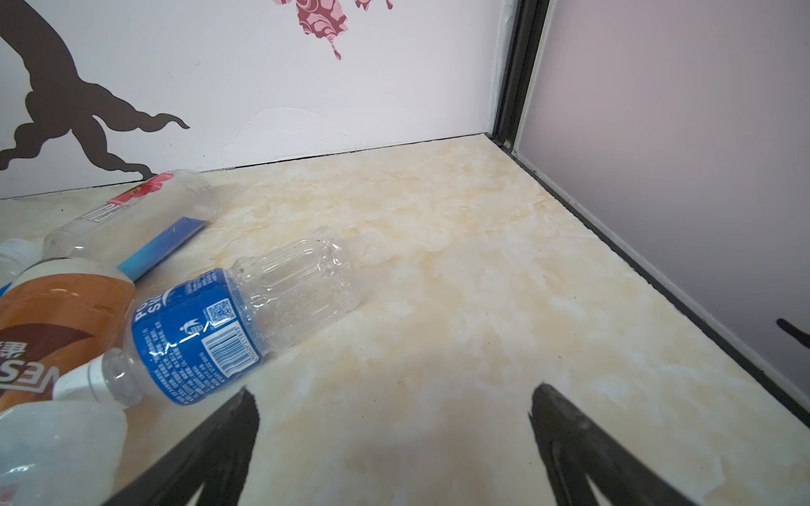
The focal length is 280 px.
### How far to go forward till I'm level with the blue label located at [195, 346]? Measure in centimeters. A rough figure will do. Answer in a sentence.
The approach-axis offset between the TCP and the blue label located at [195, 346] is 5 centimeters.

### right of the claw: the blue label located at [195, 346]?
no

